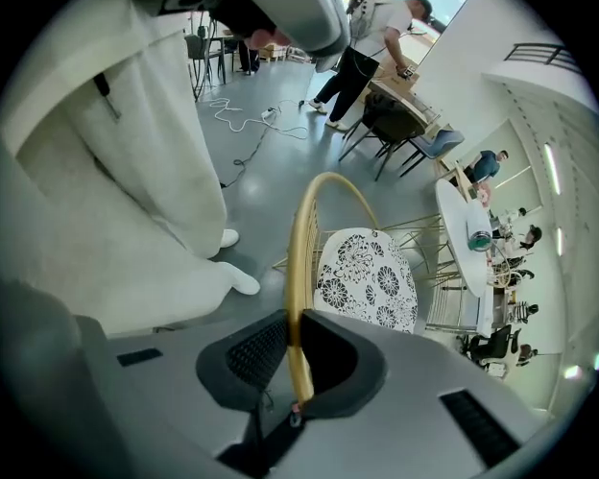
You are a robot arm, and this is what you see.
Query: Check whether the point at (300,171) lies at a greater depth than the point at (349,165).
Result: no
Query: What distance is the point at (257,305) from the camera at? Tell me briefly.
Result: The point at (257,305) sits about 79.7 cm away.
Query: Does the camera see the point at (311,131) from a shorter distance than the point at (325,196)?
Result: no
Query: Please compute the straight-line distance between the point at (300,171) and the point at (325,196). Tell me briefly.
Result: 29.7 cm or so.
